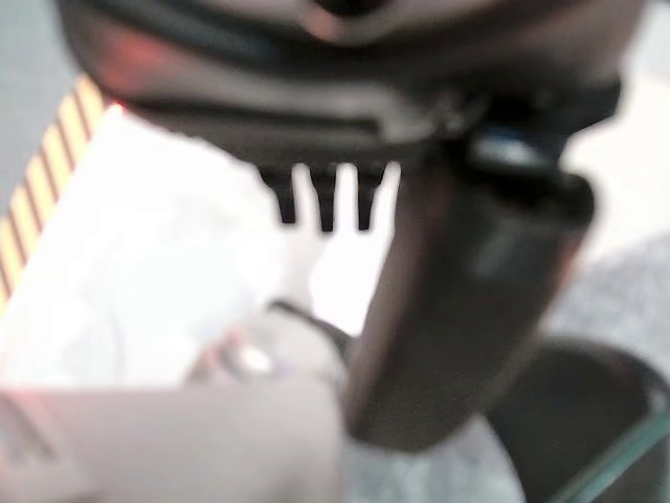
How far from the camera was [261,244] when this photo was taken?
477 millimetres

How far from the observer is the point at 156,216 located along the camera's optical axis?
47.0 centimetres

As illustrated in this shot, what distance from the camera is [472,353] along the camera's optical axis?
72 mm

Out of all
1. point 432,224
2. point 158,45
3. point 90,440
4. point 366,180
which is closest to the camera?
point 158,45

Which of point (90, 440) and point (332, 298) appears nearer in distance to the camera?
point (90, 440)

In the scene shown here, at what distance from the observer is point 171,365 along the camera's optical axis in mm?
463

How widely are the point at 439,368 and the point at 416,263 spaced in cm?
3.1

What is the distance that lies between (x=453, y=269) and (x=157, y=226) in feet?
1.688

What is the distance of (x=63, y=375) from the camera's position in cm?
45.5

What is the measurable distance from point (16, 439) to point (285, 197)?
0.424 ft

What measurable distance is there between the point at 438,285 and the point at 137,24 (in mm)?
61

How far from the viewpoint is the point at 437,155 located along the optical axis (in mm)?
58

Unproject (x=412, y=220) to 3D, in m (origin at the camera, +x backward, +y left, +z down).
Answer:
(-0.069, -0.013, -0.009)

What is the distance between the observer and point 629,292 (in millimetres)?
486

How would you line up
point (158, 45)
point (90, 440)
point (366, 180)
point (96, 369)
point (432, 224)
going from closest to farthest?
point (158, 45) → point (432, 224) → point (90, 440) → point (366, 180) → point (96, 369)

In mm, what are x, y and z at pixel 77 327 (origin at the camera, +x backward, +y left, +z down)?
(-459, 398, 93)

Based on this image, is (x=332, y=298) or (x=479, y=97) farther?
(x=332, y=298)

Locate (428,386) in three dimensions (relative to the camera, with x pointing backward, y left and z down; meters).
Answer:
(-0.087, -0.021, 0.034)

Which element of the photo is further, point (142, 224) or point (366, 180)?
point (142, 224)

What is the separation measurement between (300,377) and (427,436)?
79 millimetres

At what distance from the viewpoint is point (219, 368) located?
17.1 cm

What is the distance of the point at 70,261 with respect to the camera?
463 millimetres

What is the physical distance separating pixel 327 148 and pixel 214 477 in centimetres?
11.7
